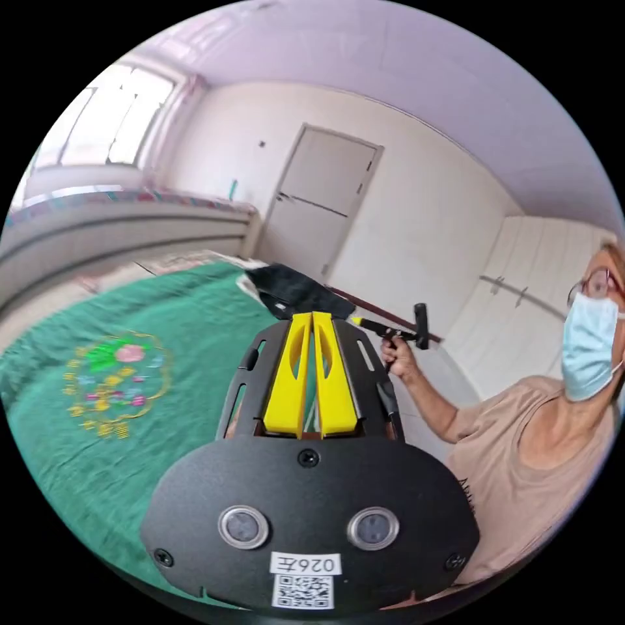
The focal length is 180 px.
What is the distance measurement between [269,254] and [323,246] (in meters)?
0.85

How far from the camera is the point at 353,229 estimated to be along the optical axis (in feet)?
7.83

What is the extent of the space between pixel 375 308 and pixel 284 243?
1.71m

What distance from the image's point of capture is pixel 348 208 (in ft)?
7.48

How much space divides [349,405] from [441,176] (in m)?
3.24

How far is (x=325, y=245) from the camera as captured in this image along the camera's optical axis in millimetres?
2545

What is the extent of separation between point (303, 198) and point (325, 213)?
1.289ft

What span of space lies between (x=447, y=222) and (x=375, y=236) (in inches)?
45.34

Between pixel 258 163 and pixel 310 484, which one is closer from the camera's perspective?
pixel 310 484

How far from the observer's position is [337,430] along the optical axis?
0.06m

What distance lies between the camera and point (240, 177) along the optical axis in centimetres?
223.6

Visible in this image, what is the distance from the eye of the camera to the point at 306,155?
202.1 centimetres

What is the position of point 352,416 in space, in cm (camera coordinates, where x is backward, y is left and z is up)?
(-6.6, -1.5, -3.9)

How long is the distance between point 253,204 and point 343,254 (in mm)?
1581

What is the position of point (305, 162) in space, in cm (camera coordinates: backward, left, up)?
(-206.9, 12.9, 222.7)

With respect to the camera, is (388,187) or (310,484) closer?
(310,484)

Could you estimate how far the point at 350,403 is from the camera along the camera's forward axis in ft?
0.23

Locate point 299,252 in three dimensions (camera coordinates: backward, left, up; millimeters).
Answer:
(-2649, 222, 985)

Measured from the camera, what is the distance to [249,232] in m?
2.62

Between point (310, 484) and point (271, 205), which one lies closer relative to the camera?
point (310, 484)

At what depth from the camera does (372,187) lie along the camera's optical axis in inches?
82.44
